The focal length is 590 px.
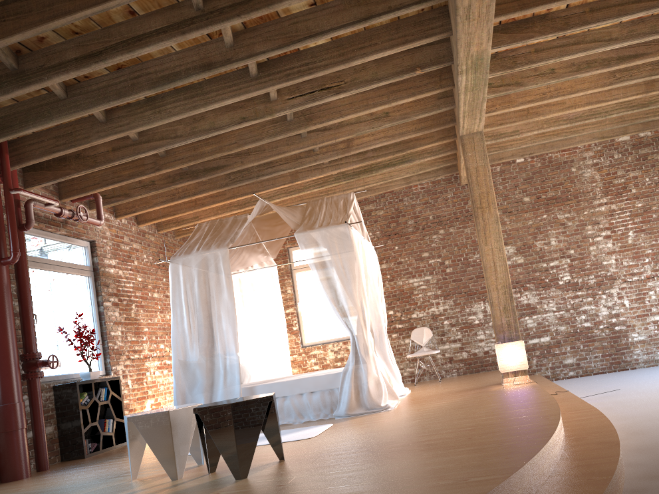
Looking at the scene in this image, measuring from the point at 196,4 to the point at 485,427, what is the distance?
3771 mm

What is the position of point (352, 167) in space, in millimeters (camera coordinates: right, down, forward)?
(323, -1135, 8528)

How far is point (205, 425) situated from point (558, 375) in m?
7.03

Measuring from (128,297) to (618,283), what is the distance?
750 cm

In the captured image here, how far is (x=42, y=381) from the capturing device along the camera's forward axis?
21.5 ft

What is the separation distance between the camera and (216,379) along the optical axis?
6736mm

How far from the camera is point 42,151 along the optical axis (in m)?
6.21

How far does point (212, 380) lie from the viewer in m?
6.73

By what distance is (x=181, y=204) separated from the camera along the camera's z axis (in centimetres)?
904

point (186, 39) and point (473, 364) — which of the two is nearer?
point (186, 39)

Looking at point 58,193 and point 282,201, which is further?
point 282,201

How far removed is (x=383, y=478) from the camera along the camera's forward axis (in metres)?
3.01

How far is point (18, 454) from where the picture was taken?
18.1ft

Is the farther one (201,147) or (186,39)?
(201,147)

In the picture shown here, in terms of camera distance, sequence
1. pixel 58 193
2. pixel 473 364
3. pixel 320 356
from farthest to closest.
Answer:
1. pixel 320 356
2. pixel 473 364
3. pixel 58 193

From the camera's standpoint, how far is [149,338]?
8.78 meters

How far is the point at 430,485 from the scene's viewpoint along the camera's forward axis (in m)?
2.70

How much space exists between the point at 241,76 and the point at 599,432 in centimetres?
443

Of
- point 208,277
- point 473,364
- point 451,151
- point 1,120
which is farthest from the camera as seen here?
point 473,364

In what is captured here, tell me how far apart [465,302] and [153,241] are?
5161 millimetres

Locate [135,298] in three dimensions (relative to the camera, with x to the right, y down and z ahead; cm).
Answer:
(-282, 76, 864)

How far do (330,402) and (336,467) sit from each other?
9.26 ft

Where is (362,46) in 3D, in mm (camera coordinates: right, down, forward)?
(303, -1833, 5578)
